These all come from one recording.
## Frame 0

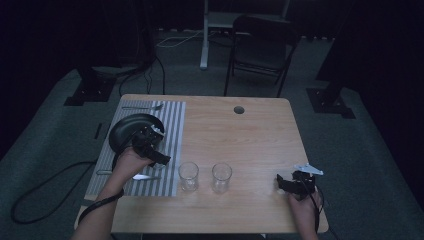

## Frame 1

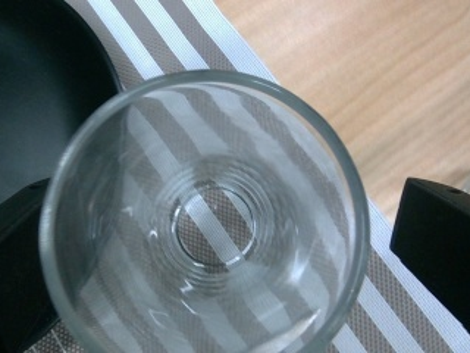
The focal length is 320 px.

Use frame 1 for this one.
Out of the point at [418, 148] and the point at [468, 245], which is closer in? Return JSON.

{"value": "point at [468, 245]"}

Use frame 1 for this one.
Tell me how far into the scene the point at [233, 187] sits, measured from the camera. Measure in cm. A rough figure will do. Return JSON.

{"value_cm": 17}

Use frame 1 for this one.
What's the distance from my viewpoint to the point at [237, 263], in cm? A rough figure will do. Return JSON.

{"value_cm": 16}

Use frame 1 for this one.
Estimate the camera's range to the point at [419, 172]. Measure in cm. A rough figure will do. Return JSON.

{"value_cm": 18}

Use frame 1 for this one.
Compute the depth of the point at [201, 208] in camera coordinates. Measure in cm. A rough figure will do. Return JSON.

{"value_cm": 17}

